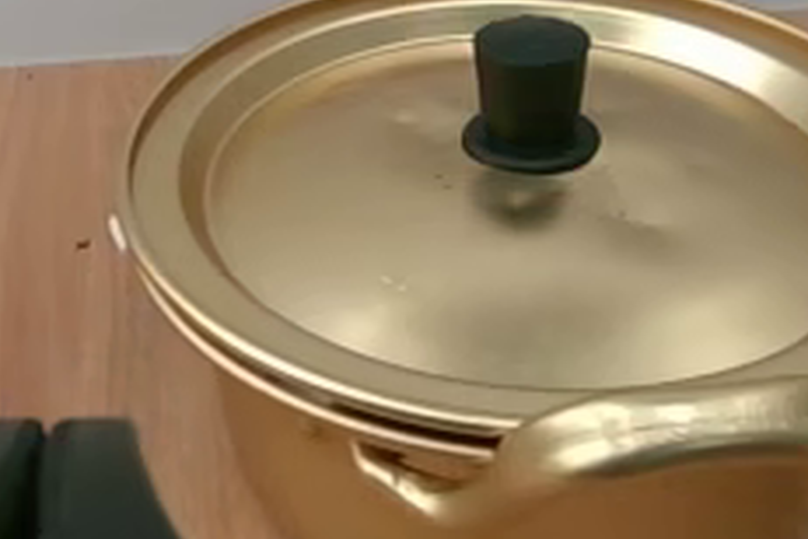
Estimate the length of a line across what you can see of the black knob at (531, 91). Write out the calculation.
Actual span ≈ 3.1 cm
Edge pixels: (531, 15), (531, 173)
Apparent span = 173 - 15 = 158 px
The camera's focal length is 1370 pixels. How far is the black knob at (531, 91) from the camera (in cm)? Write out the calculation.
Distance = focal length * actual span / apparent span = 1370 * 3.1 / 158 = 26.9 cm
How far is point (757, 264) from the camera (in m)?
0.251
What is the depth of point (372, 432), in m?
0.227
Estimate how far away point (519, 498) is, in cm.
20.6
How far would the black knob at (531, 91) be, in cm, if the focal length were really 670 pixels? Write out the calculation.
Distance = focal length * actual span / apparent span = 670 * 3.1 / 158 = 13.1 cm
